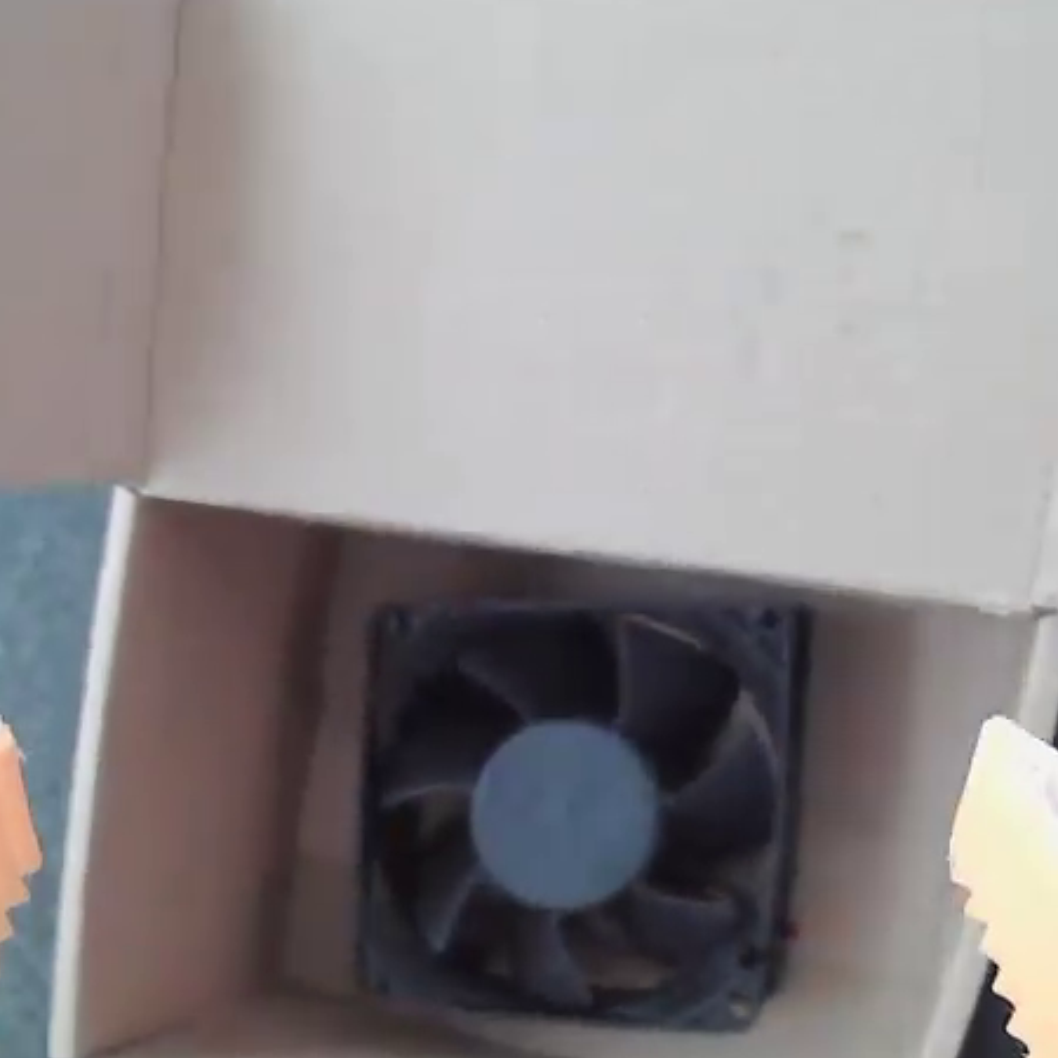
breadth of the fan at pixel (579, 767) ... 0.09 m
less depth (the cardboard box at pixel (431, 278) vs the fan at pixel (579, 767)) ... the cardboard box
the cardboard box at pixel (431, 278) / the fan at pixel (579, 767) distance ... 0.10 m
